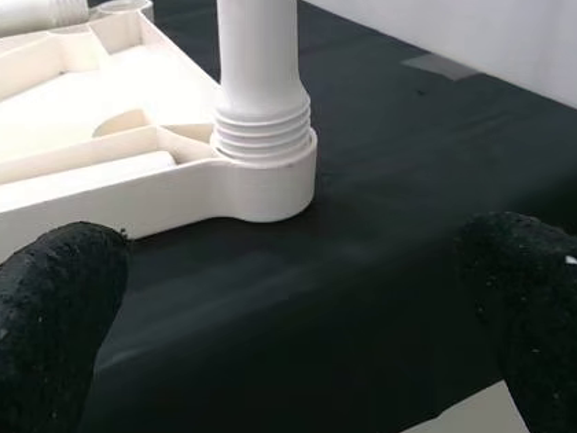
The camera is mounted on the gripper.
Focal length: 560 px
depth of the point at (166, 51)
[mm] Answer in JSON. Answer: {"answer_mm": 443}
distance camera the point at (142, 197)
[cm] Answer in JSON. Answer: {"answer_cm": 25.3}
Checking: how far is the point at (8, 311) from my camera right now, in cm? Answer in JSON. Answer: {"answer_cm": 6.5}
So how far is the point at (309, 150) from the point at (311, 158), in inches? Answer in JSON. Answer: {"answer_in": 0.2}
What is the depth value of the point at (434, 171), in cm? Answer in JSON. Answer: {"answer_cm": 31.8}
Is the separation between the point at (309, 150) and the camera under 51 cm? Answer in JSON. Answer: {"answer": true}
